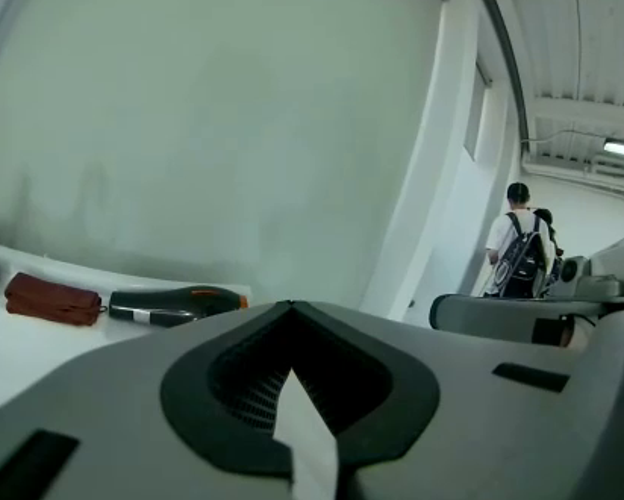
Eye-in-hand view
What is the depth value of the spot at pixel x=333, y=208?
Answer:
83.3 cm.
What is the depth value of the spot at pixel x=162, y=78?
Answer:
35.1 cm.
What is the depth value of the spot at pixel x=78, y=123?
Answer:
28.5 cm.
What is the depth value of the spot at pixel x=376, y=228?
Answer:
105.4 cm.
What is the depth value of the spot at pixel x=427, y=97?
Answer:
98.7 cm.
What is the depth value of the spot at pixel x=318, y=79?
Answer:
58.7 cm.
